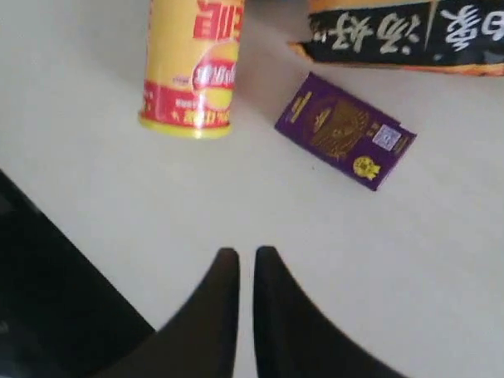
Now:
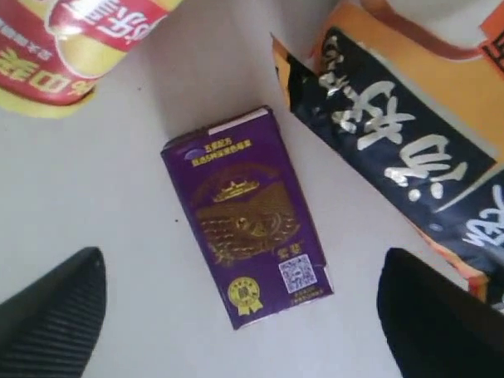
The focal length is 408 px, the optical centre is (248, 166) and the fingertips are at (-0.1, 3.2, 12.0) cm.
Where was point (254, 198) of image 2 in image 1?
[333, 116]
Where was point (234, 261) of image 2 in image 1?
[346, 153]
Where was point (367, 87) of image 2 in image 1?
[337, 23]
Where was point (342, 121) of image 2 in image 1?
[338, 46]
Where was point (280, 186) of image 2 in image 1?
[341, 102]
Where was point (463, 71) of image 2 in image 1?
out of view
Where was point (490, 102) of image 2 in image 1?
out of view
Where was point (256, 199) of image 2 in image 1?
[335, 116]
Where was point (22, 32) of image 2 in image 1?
[187, 100]
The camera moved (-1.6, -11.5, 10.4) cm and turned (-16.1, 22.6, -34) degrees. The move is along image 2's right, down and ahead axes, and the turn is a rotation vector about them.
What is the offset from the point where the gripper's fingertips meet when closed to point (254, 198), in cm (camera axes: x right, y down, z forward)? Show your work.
In image 1: (333, 116)
Lens distortion: small
Without the rotation = (333, 116) rotated by (16.1, -22.6, 34) degrees = (228, 12)
Shift in y = 12 - 198 = -186 px
Pixels from centre = 12 - 166 = -154 px
Depth = (focal length * move down - pixels from centre * move ahead) / shift = (408 * (-11.5) - (-154) * 10.4) / (-186) = (-4692 - (-1601.6)) / (-186) = -3090.4 / (-186) = 16.6 cm
Right of the camera = (x - centre x) * depth / focal length = (254 - 248) * 16.6 / 408 = 0.2 cm
Down from the camera = (y - centre y) * depth / focal length = (198 - 166) * 16.6 / 408 = 1.3 cm
Offset = (right, down, depth) - fingertips = (0.2, 1.3, 16.6) - (-0.1, 3.2, 12.0) = (0.3, -1.9, 4.6) cm
If I closed now, would that point be between the fingertips? no
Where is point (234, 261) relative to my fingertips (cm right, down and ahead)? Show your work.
In image 1: (346, 153)
Lens distortion: small
Without the rotation = (346, 153) rotated by (16.1, -22.6, 34) degrees = (216, 53)
Shift in y = 53 - 261 = -208 px
Pixels from centre = 53 - 166 = -113 px
Depth = (focal length * move down - pixels from centre * move ahead) / shift = (408 * (-11.5) - (-113) * 10.4) / (-208) = (-4692 - (-1175.2)) / (-208) = -3516.8 / (-208) = 16.9 cm
Right of the camera = (x - centre x) * depth / focal length = (234 - 248) * 16.9 / 408 = -0.6 cm
Down from the camera = (y - centre y) * depth / focal length = (261 - 166) * 16.9 / 408 = 3.9 cm
Offset = (right, down, depth) - fingertips = (-0.6, 3.9, 16.9) - (-0.1, 3.2, 12.0) = (-0.5, 0.7, 4.9) cm
If I closed now, would that point be between the fingertips? no
